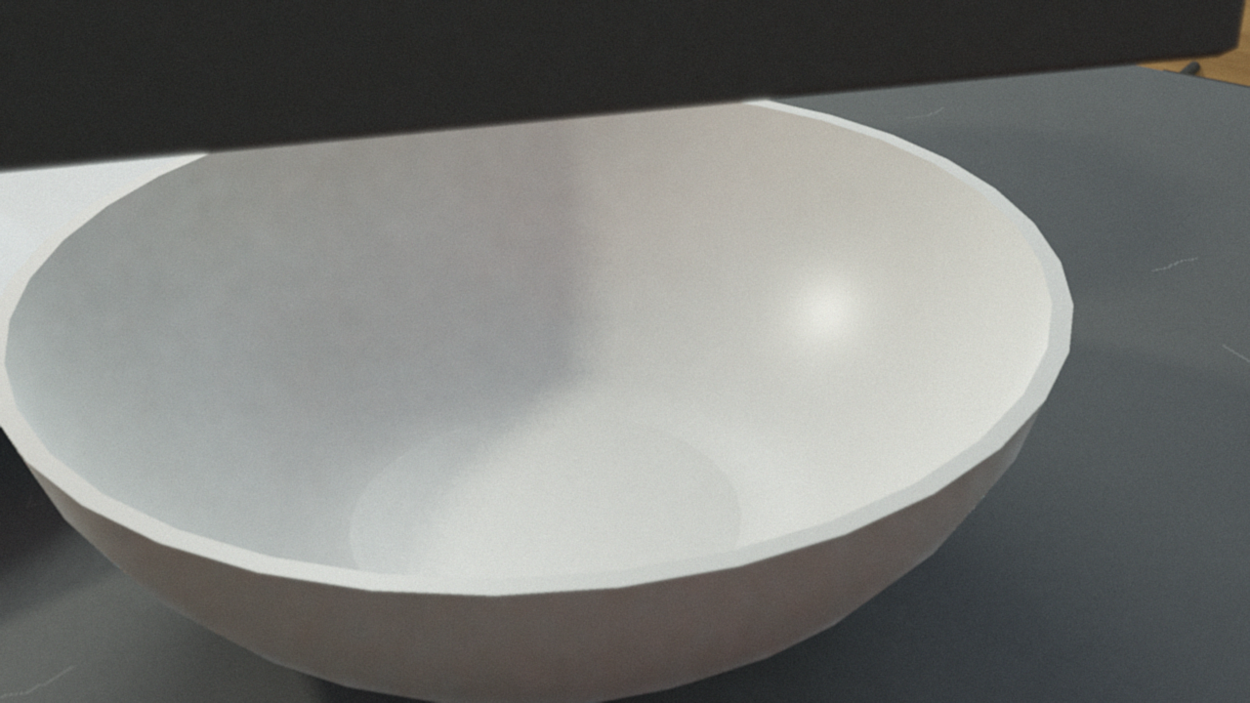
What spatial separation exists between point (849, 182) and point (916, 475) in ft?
0.217

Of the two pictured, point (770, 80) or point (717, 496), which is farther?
point (717, 496)

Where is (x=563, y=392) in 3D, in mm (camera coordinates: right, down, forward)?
(-11, 8, 314)

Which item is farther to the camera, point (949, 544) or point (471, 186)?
point (471, 186)

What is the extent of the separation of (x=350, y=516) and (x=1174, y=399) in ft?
0.506

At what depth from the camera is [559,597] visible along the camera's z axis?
190 millimetres

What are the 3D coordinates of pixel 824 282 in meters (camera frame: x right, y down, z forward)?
(0.036, -0.013, 0.308)

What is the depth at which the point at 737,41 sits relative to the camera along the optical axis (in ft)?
0.394

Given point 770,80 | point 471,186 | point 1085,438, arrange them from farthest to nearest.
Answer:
point 471,186
point 1085,438
point 770,80

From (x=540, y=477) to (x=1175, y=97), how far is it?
0.245 metres

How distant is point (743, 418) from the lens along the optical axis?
0.304m

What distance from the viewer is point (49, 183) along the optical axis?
395 millimetres

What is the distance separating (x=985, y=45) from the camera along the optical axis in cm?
12.4

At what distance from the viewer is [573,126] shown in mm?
327

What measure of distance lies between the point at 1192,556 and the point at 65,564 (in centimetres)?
18.5

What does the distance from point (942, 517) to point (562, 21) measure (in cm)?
11.5

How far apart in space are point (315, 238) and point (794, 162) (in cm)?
9.0

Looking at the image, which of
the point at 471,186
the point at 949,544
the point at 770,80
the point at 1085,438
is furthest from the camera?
the point at 471,186

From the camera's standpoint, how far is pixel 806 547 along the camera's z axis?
196 millimetres

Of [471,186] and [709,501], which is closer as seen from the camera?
[709,501]

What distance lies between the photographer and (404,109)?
0.385 feet

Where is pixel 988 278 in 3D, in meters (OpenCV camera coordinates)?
(0.059, -0.012, 0.275)

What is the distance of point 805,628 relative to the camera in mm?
214
